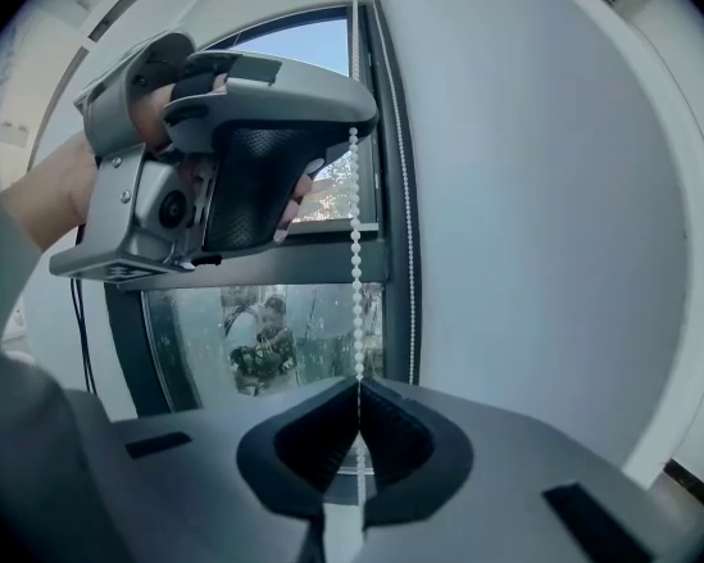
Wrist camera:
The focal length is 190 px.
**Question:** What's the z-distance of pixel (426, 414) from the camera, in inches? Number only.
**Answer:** 2.4

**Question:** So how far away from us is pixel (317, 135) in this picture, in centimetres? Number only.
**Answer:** 8.7

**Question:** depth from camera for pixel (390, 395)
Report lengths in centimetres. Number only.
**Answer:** 7.8

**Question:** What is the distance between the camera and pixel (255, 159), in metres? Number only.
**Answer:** 0.086

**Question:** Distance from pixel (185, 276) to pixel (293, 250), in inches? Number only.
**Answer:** 9.6

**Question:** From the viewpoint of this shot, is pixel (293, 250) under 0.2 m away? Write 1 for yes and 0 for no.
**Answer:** 0

